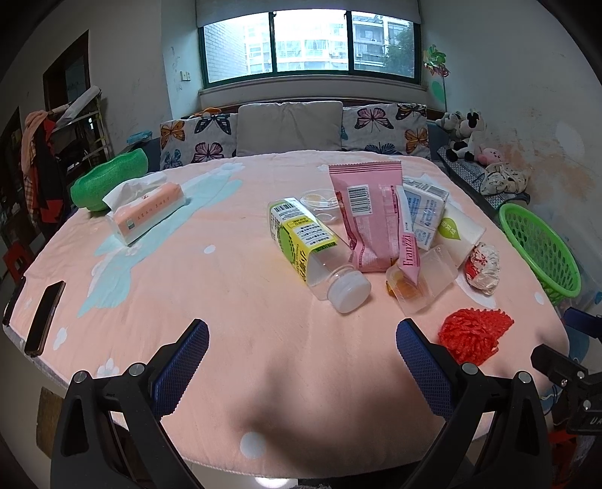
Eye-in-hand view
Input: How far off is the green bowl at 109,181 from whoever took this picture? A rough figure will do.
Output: Approx. 396 mm
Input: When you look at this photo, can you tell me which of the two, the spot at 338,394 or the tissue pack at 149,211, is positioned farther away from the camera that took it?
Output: The tissue pack at 149,211
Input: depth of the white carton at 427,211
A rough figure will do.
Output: Approx. 210 mm
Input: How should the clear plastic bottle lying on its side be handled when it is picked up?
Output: Grip gently around its body
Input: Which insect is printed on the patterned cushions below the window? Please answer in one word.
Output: Butterfly
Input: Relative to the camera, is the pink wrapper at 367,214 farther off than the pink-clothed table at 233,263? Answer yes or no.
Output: No
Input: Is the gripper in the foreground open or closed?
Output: It is open
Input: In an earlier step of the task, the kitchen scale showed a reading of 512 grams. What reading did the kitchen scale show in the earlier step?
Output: The kitchen scale showed a reading of 512 grams.
